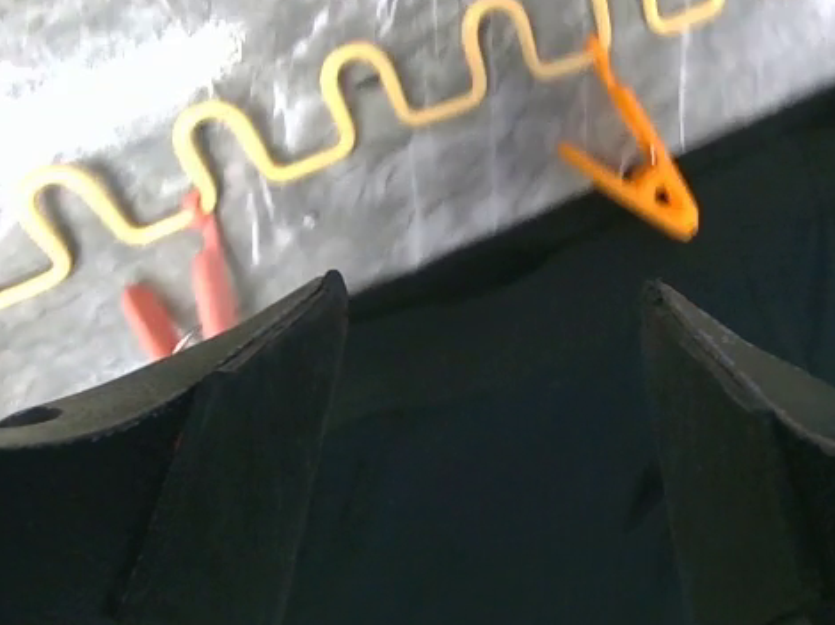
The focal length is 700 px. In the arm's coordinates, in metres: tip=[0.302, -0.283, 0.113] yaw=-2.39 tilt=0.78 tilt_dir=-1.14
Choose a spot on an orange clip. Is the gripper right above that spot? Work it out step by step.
Orange clip: at (654, 190)
Spot straight below the gripper: (420, 220)
Gap right in the image: about 0.082 m
Gap up in the image: about 0.010 m
Image right, in the arm's axes = (cos(yaw), sin(yaw)) = (cos(-2.39), sin(-2.39)) = (-0.731, -0.683)
Image up, in the arm's axes = (-sin(yaw), cos(yaw)) = (0.683, -0.731)
Move = gap right * image right + gap up * image up = 0.082 * (-0.731, -0.683) + 0.010 * (0.683, -0.731) = (-0.053, -0.063) m
Target = tip + move = (0.302, -0.283) + (-0.053, -0.063) = (0.249, -0.346) m
Distance to move = sqrt((-0.053)^2 + (-0.063)^2) = 0.082 m
Lined up (within 0.02 m)? 0.082 >= 0.02, so no
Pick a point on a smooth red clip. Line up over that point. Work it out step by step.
Smooth red clip: at (150, 318)
Spot straight below the gripper: (420, 220)
Gap right in the image: about -0.089 m
Gap up in the image: about -0.028 m
Image right, in the arm's axes = (cos(yaw), sin(yaw)) = (cos(-2.39), sin(-2.39)) = (-0.731, -0.683)
Image up, in the arm's axes = (-sin(yaw), cos(yaw)) = (0.683, -0.731)
Move = gap right * image right + gap up * image up = -0.089 * (-0.731, -0.683) + (-0.028) * (0.683, -0.731) = (0.046, 0.081) m
Target = tip + move = (0.302, -0.283) + (0.046, 0.081) = (0.348, -0.202) m
Distance to move = sqrt(0.046^2 + 0.081^2) = 0.093 m
Already lined up (within 0.02 m)? 0.093 >= 0.02, so no
